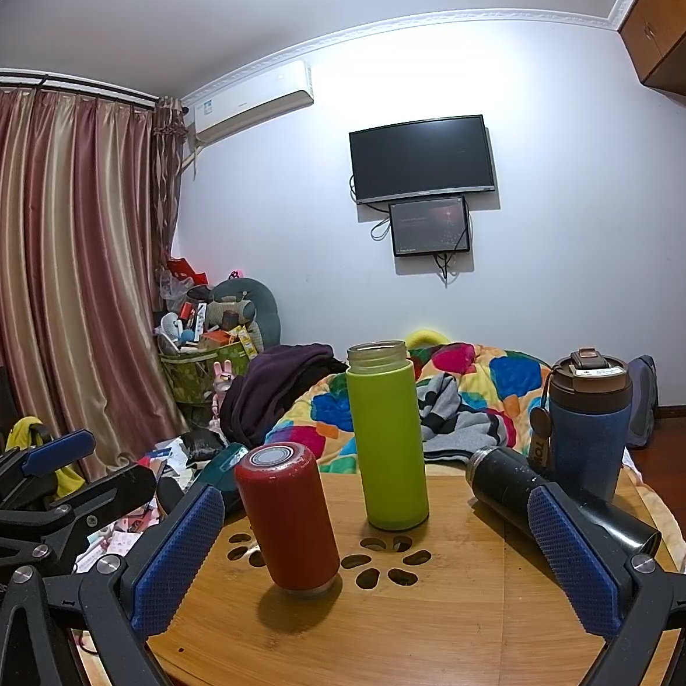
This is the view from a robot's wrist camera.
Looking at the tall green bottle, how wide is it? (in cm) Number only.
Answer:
5.9
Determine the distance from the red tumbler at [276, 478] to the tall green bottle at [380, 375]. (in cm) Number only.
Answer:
12.6
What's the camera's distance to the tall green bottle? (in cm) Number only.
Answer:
30.5
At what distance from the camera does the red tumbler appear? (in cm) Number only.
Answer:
22.7
